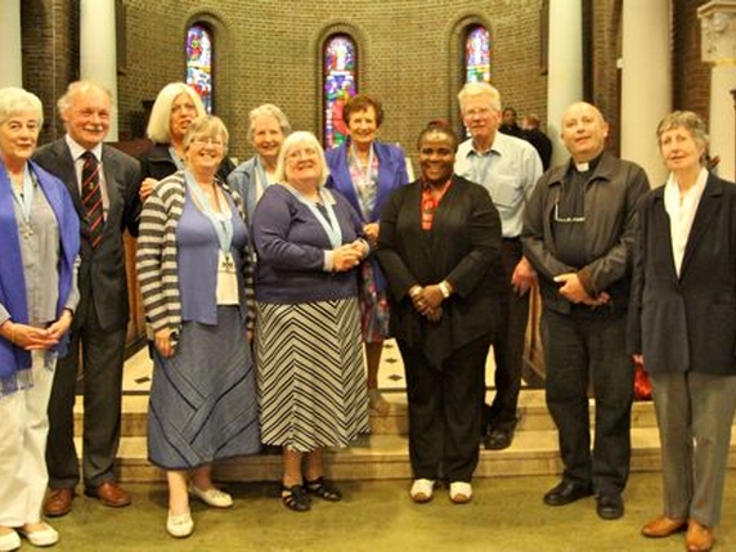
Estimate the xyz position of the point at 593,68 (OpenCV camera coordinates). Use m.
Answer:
(2.88, -2.64, 11.69)

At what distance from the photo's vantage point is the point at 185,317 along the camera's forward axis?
3630 millimetres

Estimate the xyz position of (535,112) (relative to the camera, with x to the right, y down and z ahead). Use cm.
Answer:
(263, -256, 1433)

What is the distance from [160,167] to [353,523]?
69.2 inches

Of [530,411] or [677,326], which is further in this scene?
[530,411]

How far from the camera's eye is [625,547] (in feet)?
11.6

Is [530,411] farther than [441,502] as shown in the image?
Yes

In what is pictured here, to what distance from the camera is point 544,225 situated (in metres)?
3.88

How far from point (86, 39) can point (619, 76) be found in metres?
6.36

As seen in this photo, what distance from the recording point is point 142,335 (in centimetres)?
698

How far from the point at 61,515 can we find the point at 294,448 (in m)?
1.02

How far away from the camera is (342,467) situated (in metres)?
4.39

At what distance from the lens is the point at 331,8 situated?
16.1 metres

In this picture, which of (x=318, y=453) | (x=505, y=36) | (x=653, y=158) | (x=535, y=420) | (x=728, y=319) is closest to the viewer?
(x=728, y=319)

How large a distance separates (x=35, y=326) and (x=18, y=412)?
0.33 metres

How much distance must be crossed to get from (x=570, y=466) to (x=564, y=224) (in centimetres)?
106

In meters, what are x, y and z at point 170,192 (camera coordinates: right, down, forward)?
(-0.78, -0.33, 3.62)

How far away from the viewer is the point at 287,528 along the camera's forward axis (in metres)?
3.75

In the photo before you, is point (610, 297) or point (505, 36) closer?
point (610, 297)

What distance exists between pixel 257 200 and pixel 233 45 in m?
12.4

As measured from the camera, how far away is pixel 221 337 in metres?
3.72

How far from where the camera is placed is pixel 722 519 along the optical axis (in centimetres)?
383

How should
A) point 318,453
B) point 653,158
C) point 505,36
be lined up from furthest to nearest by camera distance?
point 505,36
point 653,158
point 318,453
